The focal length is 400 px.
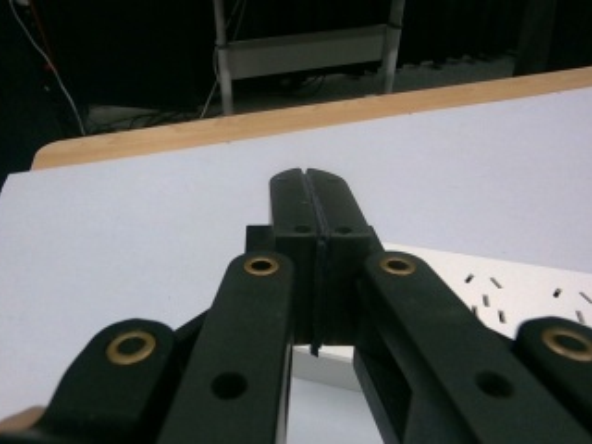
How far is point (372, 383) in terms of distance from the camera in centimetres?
7.9

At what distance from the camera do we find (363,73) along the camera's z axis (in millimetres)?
2403

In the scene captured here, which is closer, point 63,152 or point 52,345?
point 52,345

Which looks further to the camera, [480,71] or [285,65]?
[480,71]

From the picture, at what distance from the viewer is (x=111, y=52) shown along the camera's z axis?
1.761 m

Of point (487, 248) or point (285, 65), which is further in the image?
point (285, 65)

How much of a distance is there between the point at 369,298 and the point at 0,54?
146.4cm

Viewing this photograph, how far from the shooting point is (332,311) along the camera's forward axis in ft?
0.291

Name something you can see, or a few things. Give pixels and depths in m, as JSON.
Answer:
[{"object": "strip", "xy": [530, 300], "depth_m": 0.220}]

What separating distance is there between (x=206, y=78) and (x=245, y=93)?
0.240 m

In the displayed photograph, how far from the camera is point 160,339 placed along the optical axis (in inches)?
2.41

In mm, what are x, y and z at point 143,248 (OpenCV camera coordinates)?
(-109, 19, 280)

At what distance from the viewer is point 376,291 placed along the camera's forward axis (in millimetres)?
74

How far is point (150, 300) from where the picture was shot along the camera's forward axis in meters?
0.243

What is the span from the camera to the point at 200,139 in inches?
17.61

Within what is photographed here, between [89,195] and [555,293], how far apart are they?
13.45 inches

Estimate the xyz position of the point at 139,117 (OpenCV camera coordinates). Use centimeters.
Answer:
(-76.0, -50.7, 190.8)

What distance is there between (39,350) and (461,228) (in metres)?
0.285
